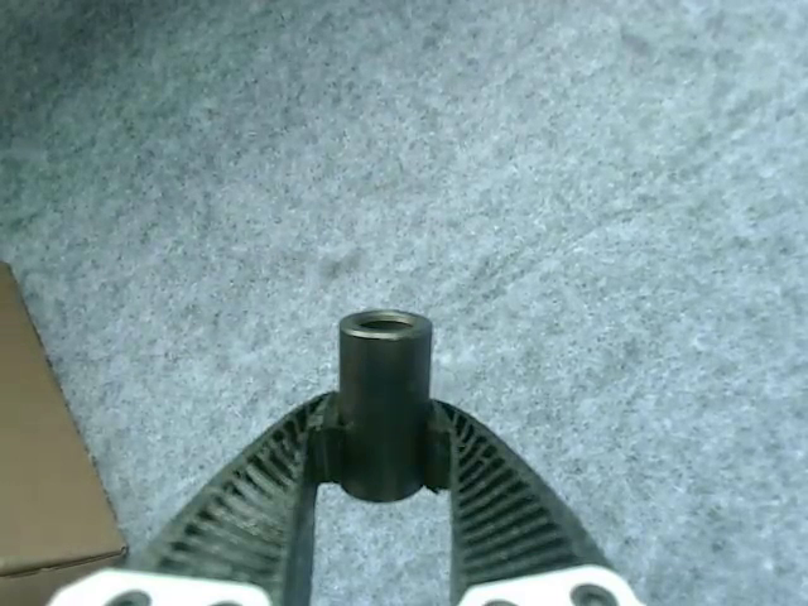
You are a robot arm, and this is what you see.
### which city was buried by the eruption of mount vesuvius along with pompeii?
herculaneum was buried in the same eruption in 79 ad.

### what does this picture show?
a gripper with two ribbed black fingers is holding a dark hollow cylinder upright above a grey speckled surface, with part of a brown box at the left edge.

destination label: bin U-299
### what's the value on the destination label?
U-299

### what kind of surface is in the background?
it's a grey, speckled surface that looks like felt or carpet.

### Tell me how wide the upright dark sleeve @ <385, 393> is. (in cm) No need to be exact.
Approx. 2cm.

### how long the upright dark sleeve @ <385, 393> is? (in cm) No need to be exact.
Approx. 4cm.

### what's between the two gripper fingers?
a dark cylinder with a hole in its top is between them.

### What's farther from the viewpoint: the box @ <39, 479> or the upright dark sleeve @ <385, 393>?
The box.

